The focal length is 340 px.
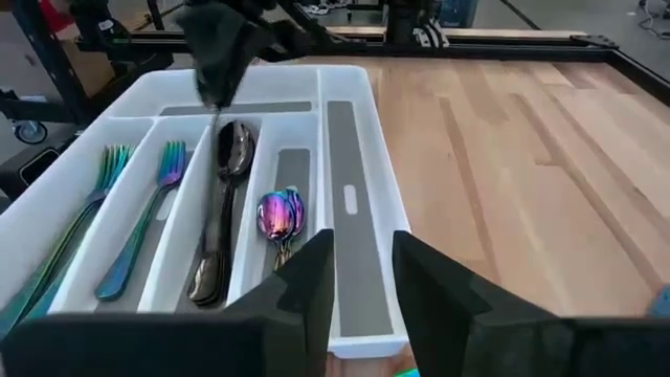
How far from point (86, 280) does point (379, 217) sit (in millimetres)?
233

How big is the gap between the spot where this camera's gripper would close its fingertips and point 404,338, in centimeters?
10.2

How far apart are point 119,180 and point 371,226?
0.225 m

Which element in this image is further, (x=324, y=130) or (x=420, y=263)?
(x=324, y=130)

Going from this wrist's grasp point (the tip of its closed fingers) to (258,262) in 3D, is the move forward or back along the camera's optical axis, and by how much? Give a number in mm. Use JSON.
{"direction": "forward", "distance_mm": 160}

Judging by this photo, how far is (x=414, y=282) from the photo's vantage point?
0.276 feet

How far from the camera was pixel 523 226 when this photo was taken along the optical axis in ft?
0.997

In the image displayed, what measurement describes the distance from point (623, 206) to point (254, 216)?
346mm

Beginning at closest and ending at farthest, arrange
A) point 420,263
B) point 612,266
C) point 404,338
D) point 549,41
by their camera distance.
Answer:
1. point 420,263
2. point 404,338
3. point 612,266
4. point 549,41

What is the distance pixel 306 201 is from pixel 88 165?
219mm

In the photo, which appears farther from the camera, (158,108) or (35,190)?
(158,108)

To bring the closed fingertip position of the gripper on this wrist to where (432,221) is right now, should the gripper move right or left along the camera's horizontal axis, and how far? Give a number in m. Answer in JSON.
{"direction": "right", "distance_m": 0.081}

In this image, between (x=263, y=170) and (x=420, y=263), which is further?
(x=263, y=170)

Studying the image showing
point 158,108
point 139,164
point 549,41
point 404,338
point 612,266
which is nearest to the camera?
point 404,338

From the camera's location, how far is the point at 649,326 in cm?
3.5

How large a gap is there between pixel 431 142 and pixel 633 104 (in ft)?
1.045

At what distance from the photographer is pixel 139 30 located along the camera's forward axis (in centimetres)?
72.1

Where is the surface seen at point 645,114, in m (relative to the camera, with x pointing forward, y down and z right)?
(0.454, -0.099, 0.421)

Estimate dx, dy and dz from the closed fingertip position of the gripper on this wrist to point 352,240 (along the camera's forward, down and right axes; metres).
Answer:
(0.181, 0.026, 0.005)

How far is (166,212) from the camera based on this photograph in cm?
31.7

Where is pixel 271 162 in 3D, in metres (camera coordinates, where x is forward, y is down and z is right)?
(0.365, -0.027, -0.067)

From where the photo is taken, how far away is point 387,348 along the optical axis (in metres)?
0.193

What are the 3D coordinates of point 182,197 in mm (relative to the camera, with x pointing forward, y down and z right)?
(284, 8, -127)

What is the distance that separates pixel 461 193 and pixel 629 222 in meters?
0.148

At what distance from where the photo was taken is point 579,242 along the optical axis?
0.289m

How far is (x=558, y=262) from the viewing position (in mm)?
273

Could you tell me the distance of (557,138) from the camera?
411mm
